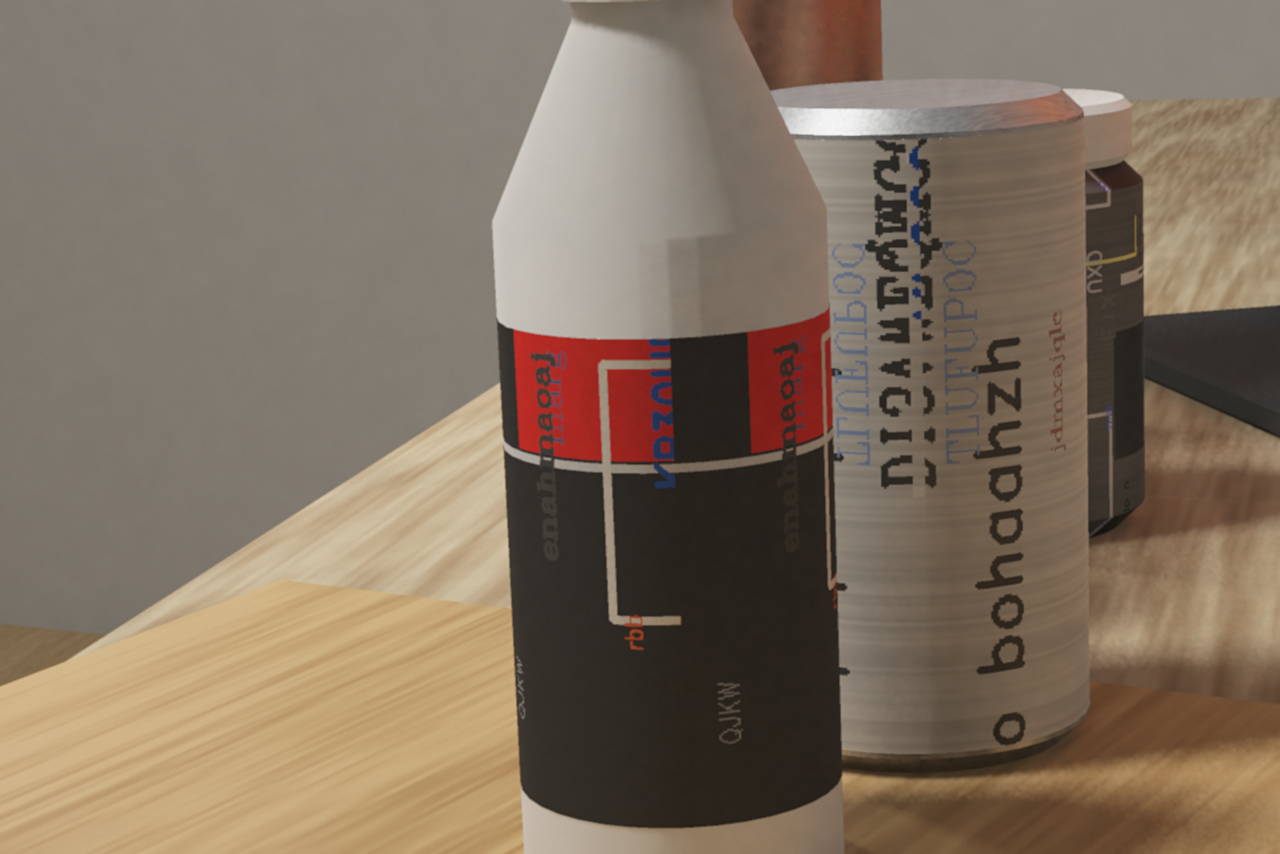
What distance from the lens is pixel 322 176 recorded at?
359.7 cm

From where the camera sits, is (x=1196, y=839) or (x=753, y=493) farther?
(x=1196, y=839)

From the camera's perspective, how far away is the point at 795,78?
30.22 inches

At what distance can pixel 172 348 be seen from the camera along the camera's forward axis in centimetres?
374.8

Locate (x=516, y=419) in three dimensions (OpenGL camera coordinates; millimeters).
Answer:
(-20, 1, -466)

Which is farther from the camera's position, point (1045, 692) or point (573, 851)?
point (1045, 692)

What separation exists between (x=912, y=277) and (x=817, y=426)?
0.182 feet

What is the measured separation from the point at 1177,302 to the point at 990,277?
53.7 centimetres

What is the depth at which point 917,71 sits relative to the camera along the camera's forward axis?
3.229 meters

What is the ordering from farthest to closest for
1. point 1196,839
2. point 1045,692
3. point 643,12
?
point 1045,692
point 1196,839
point 643,12

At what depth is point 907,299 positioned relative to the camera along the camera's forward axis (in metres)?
0.511

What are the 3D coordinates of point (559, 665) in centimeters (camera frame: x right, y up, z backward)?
(-1.3, -3.8, -46.6)

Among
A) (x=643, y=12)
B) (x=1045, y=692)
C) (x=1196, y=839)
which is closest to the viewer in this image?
(x=643, y=12)

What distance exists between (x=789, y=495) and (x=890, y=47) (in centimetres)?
282.2

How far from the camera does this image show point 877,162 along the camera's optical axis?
0.507 meters

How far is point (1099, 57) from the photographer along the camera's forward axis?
313.5 centimetres

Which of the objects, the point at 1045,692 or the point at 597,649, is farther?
the point at 1045,692

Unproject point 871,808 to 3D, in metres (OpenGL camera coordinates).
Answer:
(0.041, -0.068, -0.515)

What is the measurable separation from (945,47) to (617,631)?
280.8 centimetres

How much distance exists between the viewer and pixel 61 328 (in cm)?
382.0

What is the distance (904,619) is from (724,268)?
10.2 cm

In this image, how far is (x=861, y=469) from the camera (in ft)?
1.702
